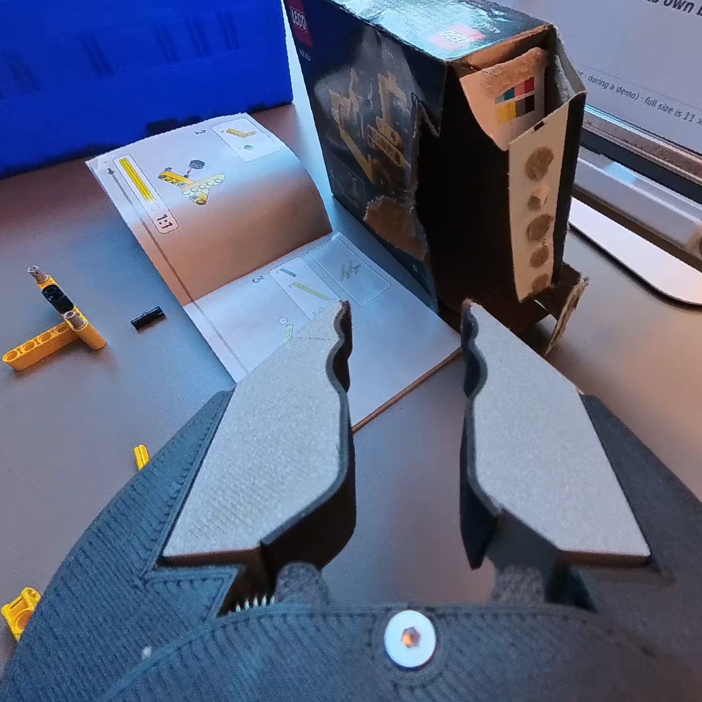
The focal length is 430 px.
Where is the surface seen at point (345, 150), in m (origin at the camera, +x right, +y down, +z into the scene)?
(-0.001, -0.115, 0.245)

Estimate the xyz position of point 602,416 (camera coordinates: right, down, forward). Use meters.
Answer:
(0.052, 0.013, 0.082)

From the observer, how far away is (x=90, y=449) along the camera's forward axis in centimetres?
20.7

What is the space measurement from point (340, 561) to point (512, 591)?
119 millimetres

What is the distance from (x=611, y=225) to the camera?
0.828 ft

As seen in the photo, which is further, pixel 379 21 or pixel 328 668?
pixel 379 21

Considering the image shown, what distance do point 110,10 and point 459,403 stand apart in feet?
1.123

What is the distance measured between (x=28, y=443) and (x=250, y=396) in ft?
0.562

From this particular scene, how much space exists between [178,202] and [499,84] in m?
0.181

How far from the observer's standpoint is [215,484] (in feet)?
0.252

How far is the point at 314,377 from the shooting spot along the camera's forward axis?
100mm

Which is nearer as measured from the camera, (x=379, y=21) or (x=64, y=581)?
(x=64, y=581)

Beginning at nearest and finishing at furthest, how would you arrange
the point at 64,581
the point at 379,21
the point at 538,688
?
the point at 538,688 → the point at 64,581 → the point at 379,21

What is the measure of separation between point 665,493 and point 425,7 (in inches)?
7.04

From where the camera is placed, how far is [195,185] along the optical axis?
0.253 m

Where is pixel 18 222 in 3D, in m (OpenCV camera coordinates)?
(-0.221, -0.088, 0.324)

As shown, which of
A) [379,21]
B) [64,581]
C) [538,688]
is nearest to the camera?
[538,688]

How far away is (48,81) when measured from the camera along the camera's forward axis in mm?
322

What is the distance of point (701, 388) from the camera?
180 millimetres

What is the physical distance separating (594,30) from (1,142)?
0.390 m

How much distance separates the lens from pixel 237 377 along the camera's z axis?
0.712 feet

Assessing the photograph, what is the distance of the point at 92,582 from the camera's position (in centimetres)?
6.5
